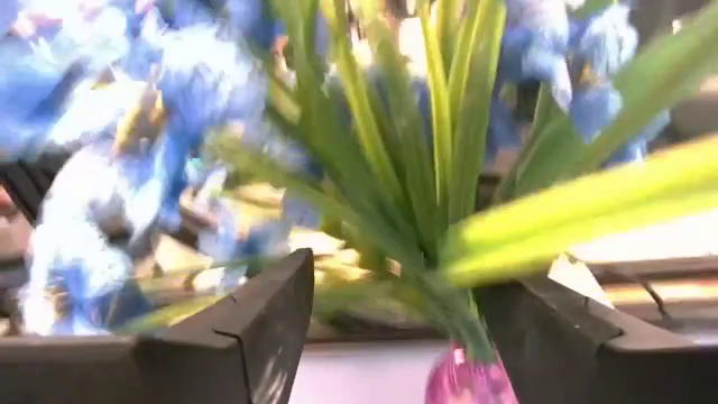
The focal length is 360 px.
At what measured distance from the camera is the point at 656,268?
33.1cm

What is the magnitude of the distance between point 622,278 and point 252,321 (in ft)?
1.226

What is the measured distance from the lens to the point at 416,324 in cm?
32.3

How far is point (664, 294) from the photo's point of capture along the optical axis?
309 mm

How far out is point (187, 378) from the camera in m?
0.042

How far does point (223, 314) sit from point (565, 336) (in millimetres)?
62

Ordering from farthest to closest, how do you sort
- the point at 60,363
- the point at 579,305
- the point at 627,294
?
the point at 627,294, the point at 579,305, the point at 60,363

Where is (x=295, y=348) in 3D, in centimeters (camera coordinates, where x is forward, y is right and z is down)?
(8.4, -1.6, 3.4)

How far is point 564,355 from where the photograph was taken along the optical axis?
66 millimetres

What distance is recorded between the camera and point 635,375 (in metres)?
0.051

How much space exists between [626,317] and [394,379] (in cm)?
26.4

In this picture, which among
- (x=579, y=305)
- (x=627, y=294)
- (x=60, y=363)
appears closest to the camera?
(x=60, y=363)

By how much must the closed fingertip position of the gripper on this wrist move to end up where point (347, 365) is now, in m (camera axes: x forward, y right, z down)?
(0.206, -0.025, 0.123)

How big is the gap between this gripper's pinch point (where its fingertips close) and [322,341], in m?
0.253

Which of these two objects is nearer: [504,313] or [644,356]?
[644,356]

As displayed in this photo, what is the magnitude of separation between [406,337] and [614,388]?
28.4 centimetres

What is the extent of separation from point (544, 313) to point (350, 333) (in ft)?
0.892

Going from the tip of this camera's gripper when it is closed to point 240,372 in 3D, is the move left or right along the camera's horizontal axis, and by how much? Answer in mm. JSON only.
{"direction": "left", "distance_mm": 30}

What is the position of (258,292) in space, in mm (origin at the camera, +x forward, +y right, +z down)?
(74, -21, 18)

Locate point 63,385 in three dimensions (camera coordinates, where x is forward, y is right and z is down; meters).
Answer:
(0.034, -0.029, 0.017)

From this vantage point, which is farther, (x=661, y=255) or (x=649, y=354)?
(x=661, y=255)

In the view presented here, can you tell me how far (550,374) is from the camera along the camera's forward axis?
0.070 m

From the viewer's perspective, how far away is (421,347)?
317 millimetres

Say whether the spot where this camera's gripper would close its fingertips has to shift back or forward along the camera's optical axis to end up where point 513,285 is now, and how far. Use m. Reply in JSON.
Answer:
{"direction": "back", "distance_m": 0.026}

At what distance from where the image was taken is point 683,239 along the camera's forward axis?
36.2cm

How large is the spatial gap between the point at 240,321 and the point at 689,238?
1.524 ft

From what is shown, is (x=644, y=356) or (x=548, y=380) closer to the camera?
(x=644, y=356)
